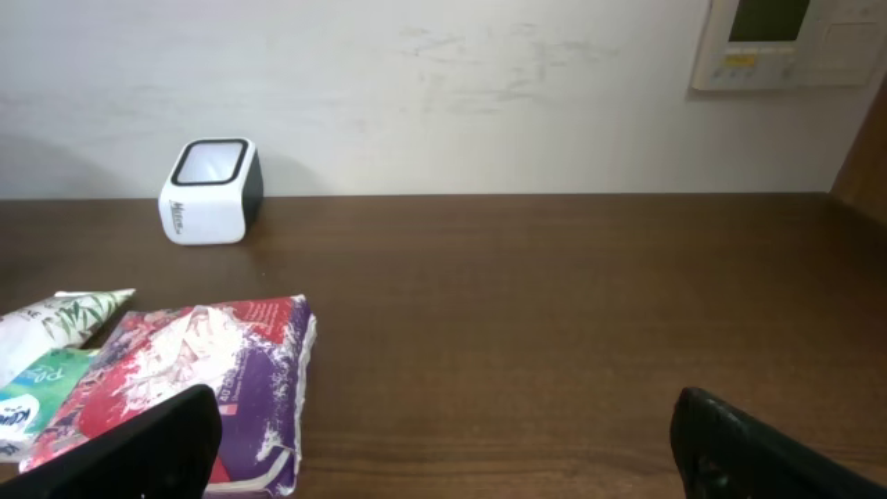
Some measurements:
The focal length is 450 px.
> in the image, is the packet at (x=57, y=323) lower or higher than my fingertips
Higher
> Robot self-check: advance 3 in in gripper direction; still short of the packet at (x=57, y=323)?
Yes
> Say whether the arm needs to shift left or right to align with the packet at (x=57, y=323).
Left
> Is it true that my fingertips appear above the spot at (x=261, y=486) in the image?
Yes
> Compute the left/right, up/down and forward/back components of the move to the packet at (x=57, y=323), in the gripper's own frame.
Left by 10.7 in / down by 4.3 in / forward by 7.5 in
